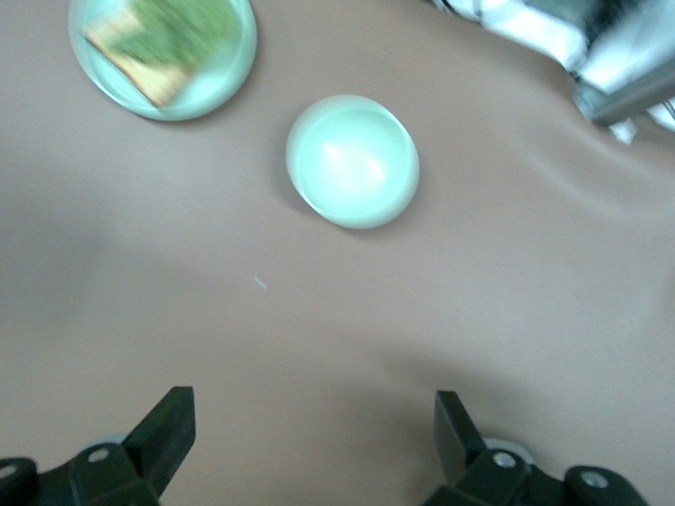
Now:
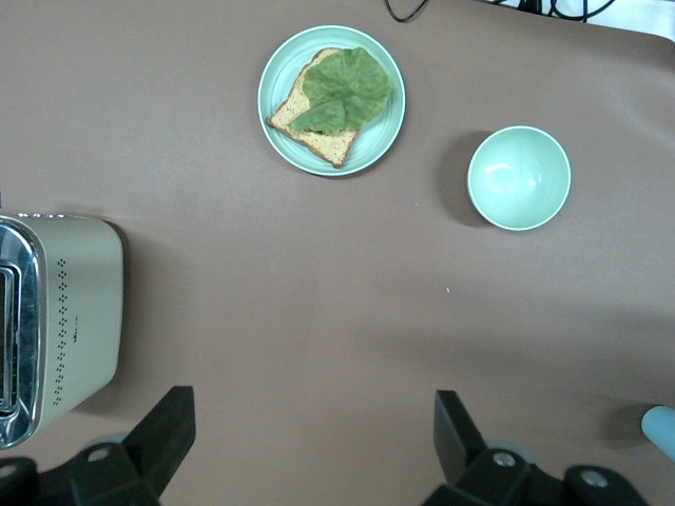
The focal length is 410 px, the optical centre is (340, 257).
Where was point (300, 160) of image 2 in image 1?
[113, 88]
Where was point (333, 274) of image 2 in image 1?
[128, 232]
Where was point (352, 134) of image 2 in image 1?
[180, 72]
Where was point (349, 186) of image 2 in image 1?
[170, 135]
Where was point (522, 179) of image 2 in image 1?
[368, 171]
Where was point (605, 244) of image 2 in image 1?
[454, 270]
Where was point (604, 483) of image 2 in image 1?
on the gripper
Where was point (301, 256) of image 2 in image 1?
[95, 202]
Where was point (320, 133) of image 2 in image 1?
[140, 60]
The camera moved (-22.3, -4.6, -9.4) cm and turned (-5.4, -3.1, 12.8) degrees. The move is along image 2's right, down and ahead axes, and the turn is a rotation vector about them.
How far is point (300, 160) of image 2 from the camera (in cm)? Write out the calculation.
Same point in image 1: (113, 88)
Lens distortion: small
Without the rotation = (113, 88) rotated by (5.4, 3.1, -12.8) degrees = (97, 101)
Disparity in x = 97 - 300 = -203 px
Pixels from centre = 97 - 340 = -243 px
Depth = (focal length * move right - pixels from centre * move ahead) / disparity = (410 * (-22.3) - (-243) * (-9.4)) / (-203) = (-9143 - 2284.2) / (-203) = -11427.2 / (-203) = 56.3 cm
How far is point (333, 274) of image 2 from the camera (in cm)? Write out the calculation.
Same point in image 1: (128, 232)
Lens distortion: small
Without the rotation = (128, 232) rotated by (5.4, 3.1, -12.8) degrees = (150, 239)
Disparity in x = 150 - 333 = -183 px
Pixels from centre = 150 - 340 = -190 px
Depth = (focal length * move right - pixels from centre * move ahead) / disparity = (410 * (-22.3) - (-190) * (-9.4)) / (-183) = (-9143 - 1786) / (-183) = -10929 / (-183) = 59.7 cm
